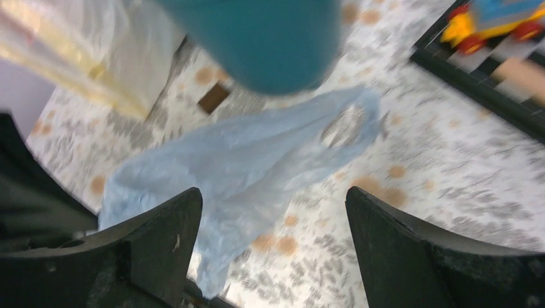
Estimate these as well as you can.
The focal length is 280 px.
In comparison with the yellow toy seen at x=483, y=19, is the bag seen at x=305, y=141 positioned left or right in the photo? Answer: Left.
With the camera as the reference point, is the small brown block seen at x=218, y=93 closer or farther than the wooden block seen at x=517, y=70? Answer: Farther.
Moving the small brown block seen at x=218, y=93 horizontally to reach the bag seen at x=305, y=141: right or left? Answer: Right.
